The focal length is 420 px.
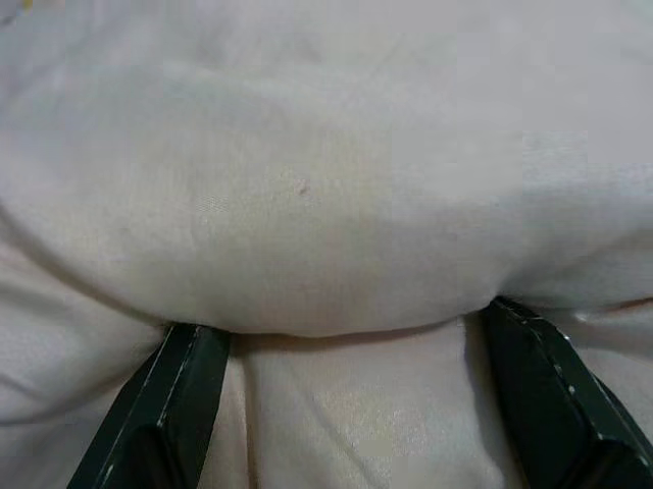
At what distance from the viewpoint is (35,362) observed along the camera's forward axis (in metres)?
0.076

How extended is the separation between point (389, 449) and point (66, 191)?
3.18 inches

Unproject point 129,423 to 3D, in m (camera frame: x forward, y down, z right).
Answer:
(0.066, 0.029, -0.032)

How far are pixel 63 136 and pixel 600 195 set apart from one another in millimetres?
107

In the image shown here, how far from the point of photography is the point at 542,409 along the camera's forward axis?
3.09 inches

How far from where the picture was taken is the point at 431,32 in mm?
92

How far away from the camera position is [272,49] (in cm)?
9.2

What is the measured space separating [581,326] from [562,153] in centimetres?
4.4

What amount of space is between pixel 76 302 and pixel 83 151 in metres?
0.031

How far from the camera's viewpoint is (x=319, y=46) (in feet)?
0.300

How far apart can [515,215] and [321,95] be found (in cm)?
4.3

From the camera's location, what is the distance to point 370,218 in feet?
0.233

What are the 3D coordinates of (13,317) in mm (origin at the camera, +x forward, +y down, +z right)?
(77, 14, -59)

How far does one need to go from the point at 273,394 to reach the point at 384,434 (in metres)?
0.025

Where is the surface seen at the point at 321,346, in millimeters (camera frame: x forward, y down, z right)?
(97, 24, -2)

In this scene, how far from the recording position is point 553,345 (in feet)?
0.260

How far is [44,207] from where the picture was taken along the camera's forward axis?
0.077 m

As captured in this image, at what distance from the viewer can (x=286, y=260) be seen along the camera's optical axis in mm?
73
